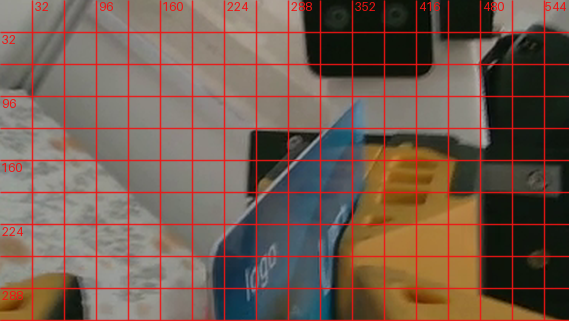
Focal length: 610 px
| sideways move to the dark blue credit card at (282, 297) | right: 1 centimetre |
